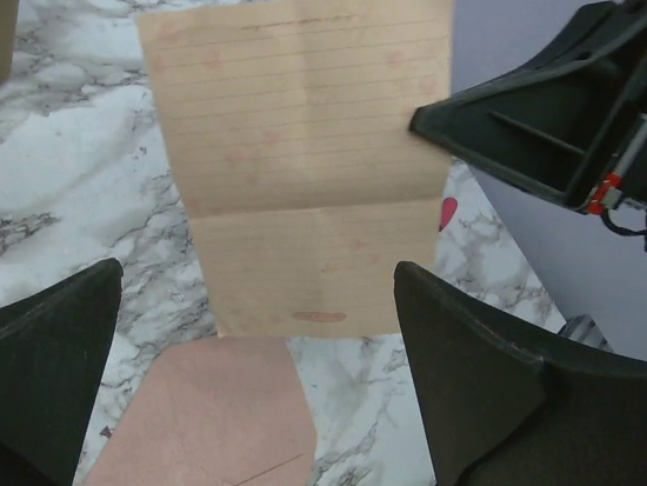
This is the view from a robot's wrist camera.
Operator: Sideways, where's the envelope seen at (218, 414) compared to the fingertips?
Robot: 4.2cm to the left
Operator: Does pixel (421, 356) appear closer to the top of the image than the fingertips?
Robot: no
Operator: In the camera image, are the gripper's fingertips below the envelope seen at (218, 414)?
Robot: no
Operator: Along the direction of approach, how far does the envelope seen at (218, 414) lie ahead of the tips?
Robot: roughly 3.4cm
